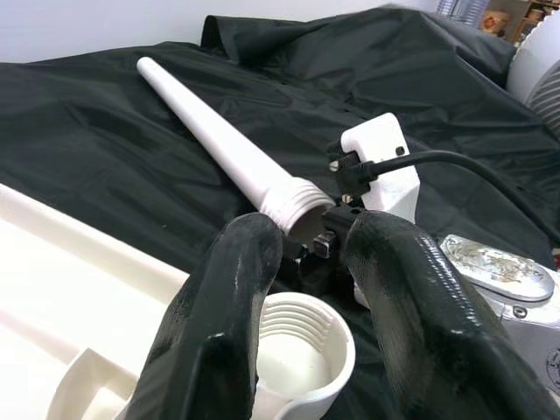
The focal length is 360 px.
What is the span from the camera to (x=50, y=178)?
10.00 inches

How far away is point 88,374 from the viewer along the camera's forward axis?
0.140 m

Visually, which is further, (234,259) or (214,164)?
(214,164)

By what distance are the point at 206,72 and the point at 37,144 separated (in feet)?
0.884

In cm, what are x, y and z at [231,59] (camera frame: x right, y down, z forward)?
(-8.9, -25.1, 59.9)

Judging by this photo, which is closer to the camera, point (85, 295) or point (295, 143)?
point (85, 295)

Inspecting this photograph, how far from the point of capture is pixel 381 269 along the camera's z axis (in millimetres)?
75

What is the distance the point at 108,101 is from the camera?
366 mm

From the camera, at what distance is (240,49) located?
0.598 m

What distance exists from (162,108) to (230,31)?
10.77 inches

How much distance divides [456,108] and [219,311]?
58.0cm

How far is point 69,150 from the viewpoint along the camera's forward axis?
28.6 centimetres

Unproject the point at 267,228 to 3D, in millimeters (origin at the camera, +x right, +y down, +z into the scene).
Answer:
(-4, 5, 87)

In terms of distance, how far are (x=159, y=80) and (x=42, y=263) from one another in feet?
0.924

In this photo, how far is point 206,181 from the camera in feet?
0.978

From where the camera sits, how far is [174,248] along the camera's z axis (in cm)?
21.8

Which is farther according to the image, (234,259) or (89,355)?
(89,355)

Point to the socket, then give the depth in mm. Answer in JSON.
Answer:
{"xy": [301, 350], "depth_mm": 174}
